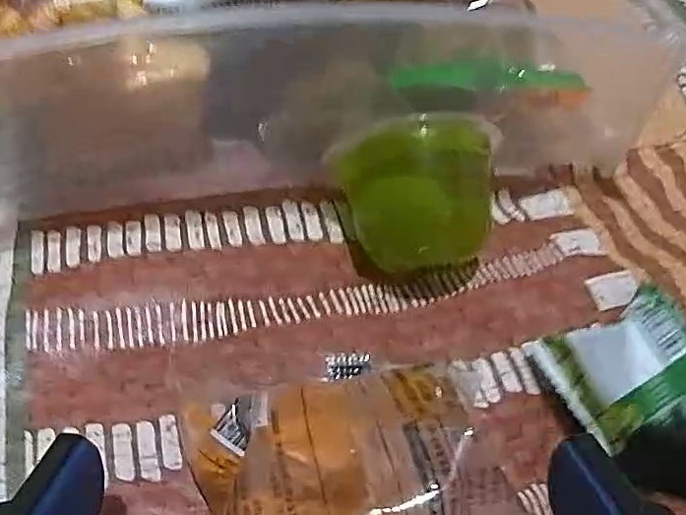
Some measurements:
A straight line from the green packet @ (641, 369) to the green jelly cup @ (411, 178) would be 85 mm long.
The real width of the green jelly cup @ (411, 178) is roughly 46 mm.
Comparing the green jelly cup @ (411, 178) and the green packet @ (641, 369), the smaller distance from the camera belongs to the green packet.
